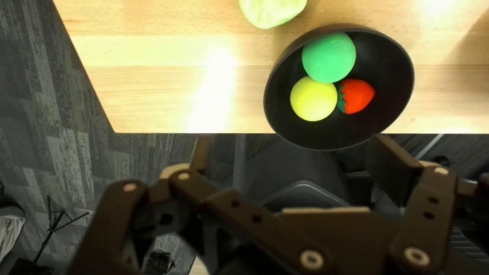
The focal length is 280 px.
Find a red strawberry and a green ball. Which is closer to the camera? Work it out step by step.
Red strawberry: at (358, 96), depth ≈ 35.0 cm
Green ball: at (329, 57), depth ≈ 29.5 cm
Comparison: 29.5 < 35.0
Answer: green ball
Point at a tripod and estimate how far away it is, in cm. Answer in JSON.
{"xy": [49, 235], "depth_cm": 211.1}
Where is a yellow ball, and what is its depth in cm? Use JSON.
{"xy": [313, 99], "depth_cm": 33.6}
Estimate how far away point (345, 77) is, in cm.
36.7
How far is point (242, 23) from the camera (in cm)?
33.2
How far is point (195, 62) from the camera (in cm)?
36.9
